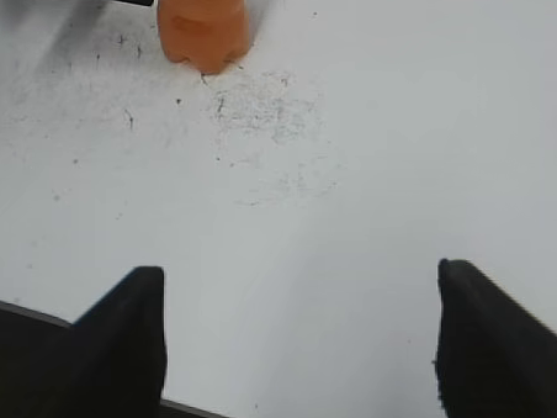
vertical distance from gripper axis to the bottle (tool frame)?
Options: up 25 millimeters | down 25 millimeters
up 25 millimeters
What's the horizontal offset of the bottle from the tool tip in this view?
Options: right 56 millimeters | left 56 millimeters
left 56 millimeters
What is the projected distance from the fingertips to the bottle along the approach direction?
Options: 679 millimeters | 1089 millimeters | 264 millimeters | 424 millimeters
264 millimeters
